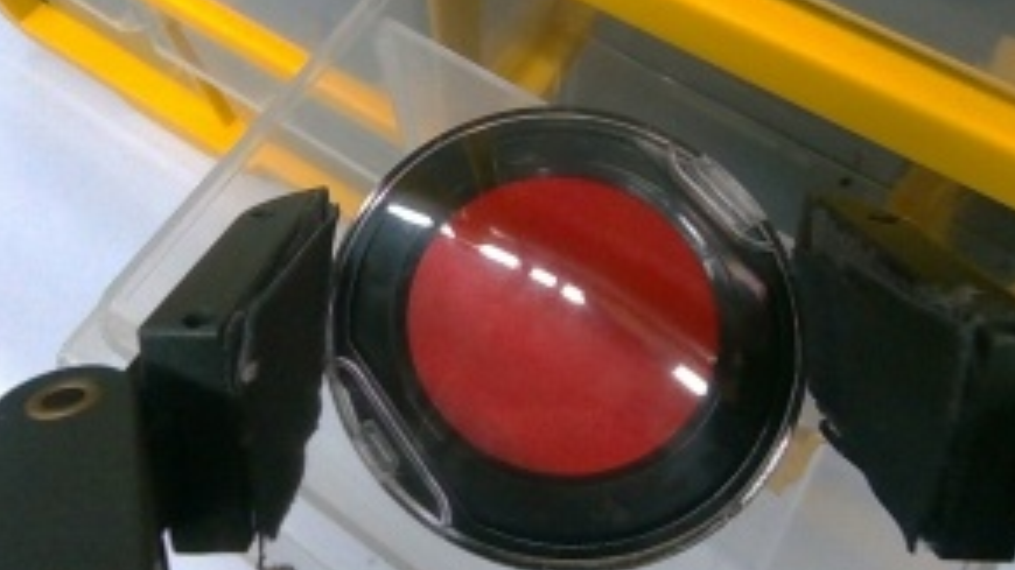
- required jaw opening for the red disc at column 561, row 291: 1.3 inches
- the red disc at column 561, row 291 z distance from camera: 3.3 inches
